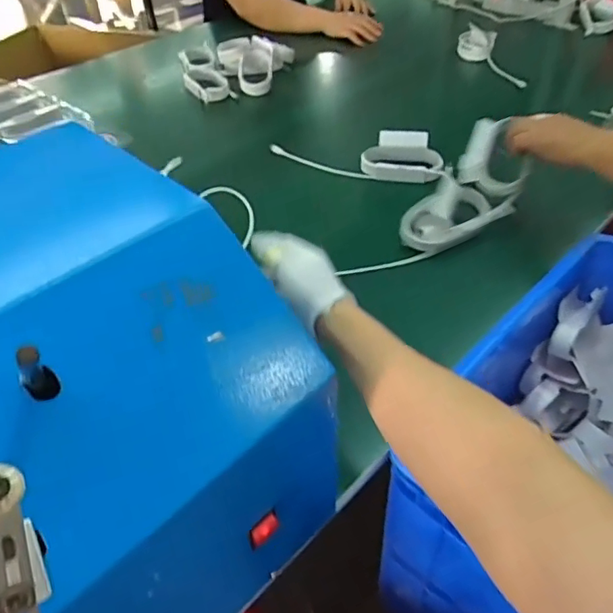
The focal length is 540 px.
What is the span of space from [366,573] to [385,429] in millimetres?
436

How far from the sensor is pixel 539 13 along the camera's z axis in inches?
55.22

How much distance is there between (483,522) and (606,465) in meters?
0.434

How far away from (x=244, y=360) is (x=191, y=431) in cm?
5.2

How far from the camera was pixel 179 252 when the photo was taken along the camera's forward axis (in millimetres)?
327

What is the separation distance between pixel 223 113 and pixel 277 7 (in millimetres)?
512

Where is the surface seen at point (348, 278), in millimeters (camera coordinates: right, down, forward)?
(60, -41, 780)

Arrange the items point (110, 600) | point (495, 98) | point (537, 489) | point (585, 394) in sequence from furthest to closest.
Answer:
point (495, 98)
point (585, 394)
point (537, 489)
point (110, 600)

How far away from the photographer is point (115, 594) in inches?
11.11

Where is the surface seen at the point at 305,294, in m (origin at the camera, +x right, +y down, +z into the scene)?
(-0.001, -0.011, 0.480)

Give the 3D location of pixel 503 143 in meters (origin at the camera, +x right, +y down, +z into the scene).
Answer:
(0.300, -0.248, 0.816)

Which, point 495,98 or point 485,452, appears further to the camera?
point 495,98

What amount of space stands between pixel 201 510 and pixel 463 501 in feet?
0.572

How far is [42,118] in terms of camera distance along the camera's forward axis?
3.544ft

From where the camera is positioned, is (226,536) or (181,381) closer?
(181,381)

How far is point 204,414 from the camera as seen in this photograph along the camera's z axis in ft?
1.021

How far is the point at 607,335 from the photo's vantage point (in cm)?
72.0

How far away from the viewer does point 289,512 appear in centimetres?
40.7

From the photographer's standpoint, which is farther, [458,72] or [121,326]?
[458,72]

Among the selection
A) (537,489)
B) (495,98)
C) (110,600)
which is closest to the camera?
(110,600)

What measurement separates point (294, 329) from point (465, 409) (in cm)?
14.1

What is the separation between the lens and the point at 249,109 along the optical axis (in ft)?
3.812

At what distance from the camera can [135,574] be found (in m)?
0.288
